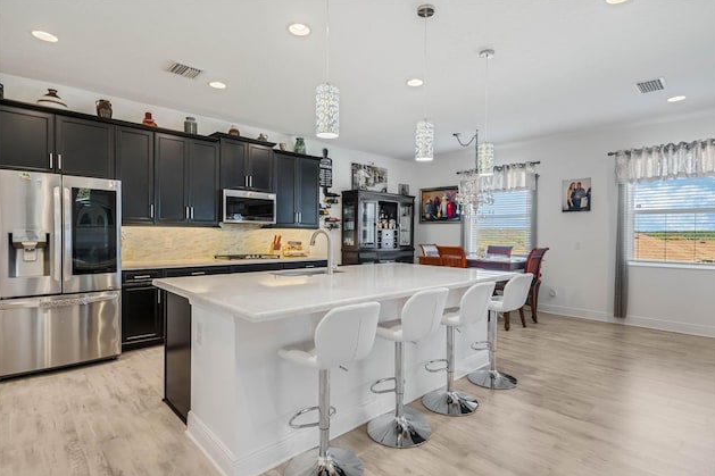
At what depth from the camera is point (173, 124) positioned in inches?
186

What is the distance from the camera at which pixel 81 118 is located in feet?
12.3

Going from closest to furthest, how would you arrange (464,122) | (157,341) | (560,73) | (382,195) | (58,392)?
(58,392), (560,73), (157,341), (464,122), (382,195)

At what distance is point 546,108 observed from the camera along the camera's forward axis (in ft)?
15.0

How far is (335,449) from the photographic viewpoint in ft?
7.00

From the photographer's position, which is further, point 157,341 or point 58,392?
point 157,341

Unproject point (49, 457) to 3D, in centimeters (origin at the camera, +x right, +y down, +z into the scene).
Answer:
(-173, 123, 209)

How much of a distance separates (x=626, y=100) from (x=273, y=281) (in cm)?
444

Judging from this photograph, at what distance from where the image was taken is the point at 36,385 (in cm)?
312

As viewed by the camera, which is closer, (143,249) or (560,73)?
(560,73)

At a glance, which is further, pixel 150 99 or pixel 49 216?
pixel 150 99

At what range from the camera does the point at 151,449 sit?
217 centimetres

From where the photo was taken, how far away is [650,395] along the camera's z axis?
2916 mm

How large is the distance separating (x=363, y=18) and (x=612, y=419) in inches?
128

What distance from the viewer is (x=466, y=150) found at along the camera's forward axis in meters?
6.95

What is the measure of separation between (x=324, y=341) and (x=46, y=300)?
3.11m

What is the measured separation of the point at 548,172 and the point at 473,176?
188 cm

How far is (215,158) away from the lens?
4.80 meters

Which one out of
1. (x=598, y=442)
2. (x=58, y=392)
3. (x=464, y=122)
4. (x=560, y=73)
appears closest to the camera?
(x=598, y=442)

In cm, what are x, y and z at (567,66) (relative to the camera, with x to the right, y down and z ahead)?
(191, -156, 338)

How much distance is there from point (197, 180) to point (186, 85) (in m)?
1.18

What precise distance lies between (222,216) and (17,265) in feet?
6.82

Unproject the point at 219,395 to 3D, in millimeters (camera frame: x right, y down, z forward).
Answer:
(-746, 857, 2024)
